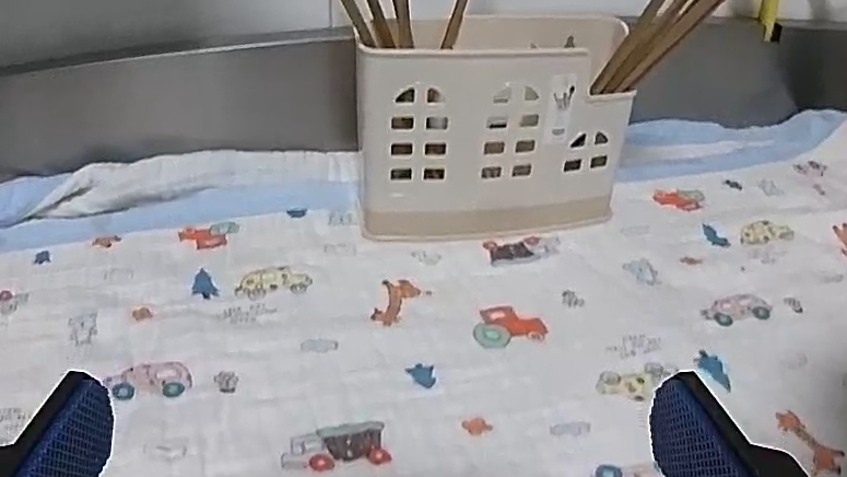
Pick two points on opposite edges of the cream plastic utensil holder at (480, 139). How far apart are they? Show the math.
Physical size ≈ 15.7 cm
Edges: (492, 15), (500, 234)
Apparent size = √((500 - 492)² + (234 - 15)²) = 219 px
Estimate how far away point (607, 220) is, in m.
0.50
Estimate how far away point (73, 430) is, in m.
0.09
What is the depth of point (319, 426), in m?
0.34
